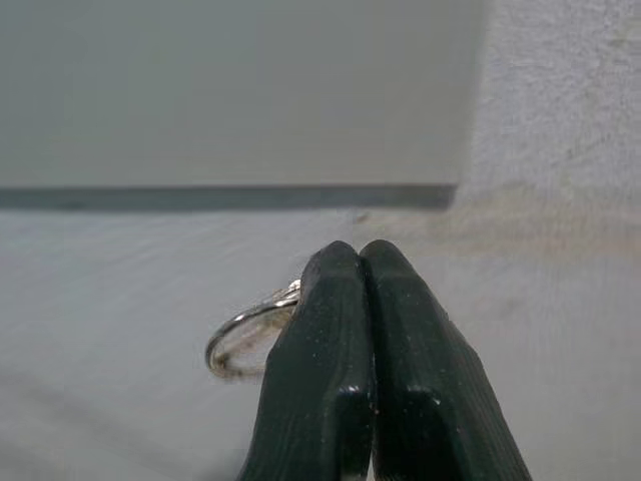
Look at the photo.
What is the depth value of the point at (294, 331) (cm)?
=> About 6.6 cm.
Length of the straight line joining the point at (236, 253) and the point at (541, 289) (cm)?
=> About 12.1 cm.
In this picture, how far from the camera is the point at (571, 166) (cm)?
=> About 13.9 cm.
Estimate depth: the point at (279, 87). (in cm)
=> About 12.3 cm.
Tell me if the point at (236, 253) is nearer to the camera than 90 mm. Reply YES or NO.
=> NO.
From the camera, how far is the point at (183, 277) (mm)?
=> About 157 mm.
